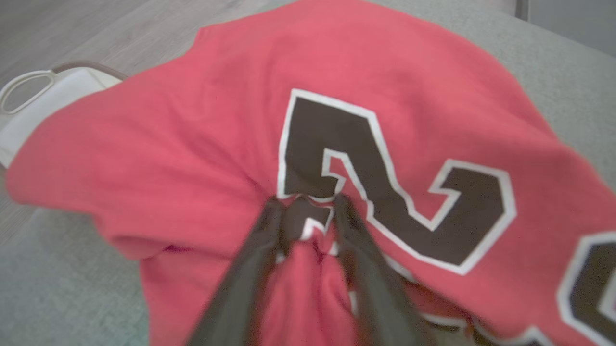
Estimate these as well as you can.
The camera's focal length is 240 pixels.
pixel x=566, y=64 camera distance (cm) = 16.9
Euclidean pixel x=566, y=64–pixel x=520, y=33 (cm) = 4.1
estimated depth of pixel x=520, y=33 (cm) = 18.0
